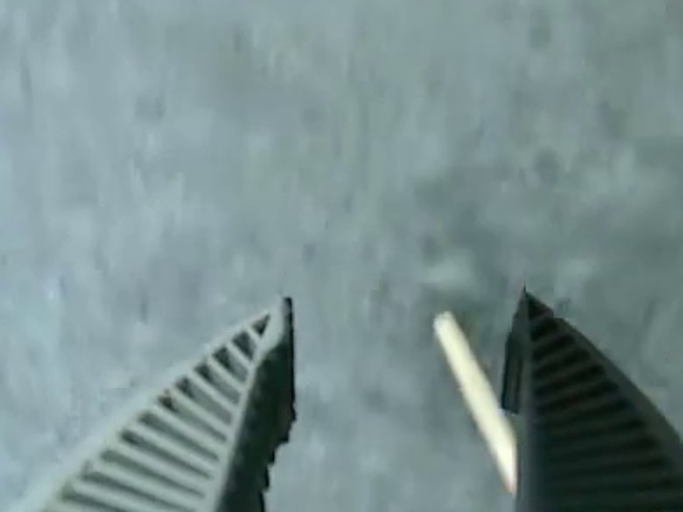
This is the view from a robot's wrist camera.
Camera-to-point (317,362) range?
The camera is 7.5 in from point (317,362).
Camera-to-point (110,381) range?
The camera is 7.7 in from point (110,381).
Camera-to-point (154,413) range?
The camera is 4.0 in from point (154,413).
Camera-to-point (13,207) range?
The camera is 7.9 in from point (13,207).
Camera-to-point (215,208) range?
The camera is 7.7 in from point (215,208).
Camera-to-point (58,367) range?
The camera is 7.8 in from point (58,367).
